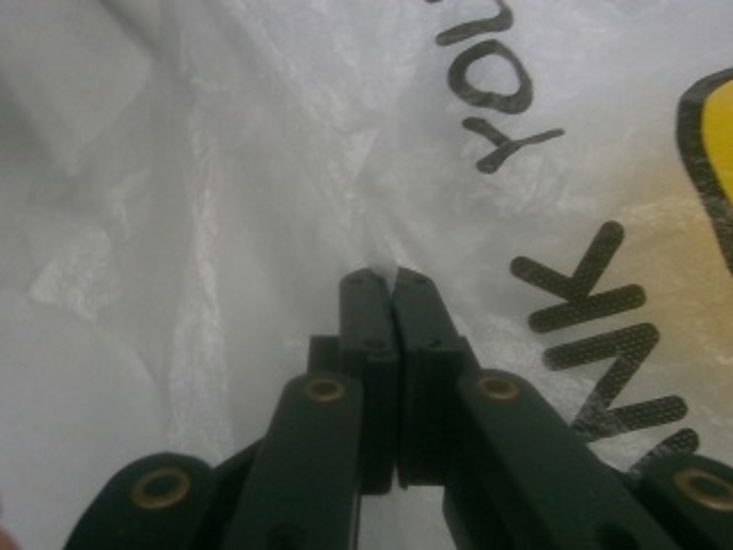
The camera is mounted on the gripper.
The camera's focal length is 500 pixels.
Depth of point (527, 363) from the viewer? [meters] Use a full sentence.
Point (527, 363) lies at roughly 0.14m from the camera.
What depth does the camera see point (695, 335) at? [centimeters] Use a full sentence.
Point (695, 335) appears at a camera distance of 13cm.
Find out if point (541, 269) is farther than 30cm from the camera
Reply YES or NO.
NO
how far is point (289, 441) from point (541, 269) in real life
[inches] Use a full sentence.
The distance of point (541, 269) from point (289, 441) is about 4in.
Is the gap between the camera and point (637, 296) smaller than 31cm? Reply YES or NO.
YES
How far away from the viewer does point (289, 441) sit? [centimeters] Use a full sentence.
The distance from the camera to point (289, 441) is 6cm.
